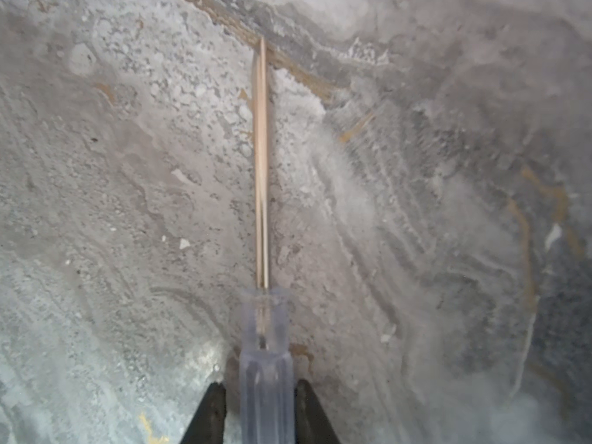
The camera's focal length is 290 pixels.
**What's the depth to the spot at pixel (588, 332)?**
Approximately 0.10 metres.

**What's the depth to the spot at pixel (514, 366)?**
Approximately 0.10 metres.

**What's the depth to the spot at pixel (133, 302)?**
Approximately 0.10 metres.

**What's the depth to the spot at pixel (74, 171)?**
Approximately 0.10 metres.

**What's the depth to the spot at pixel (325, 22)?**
Approximately 0.09 metres.

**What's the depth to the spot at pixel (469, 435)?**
Approximately 0.10 metres.

